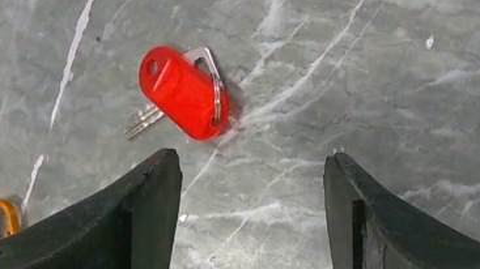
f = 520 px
Q1. So if I just push forward from here, do I pass within 2.3 cm of the red-tagged key at (181, 89)?
A1. no

Q2. What's the remaining forward stroke to the red-tagged key at (181, 89)?
A2. approximately 4.3 cm

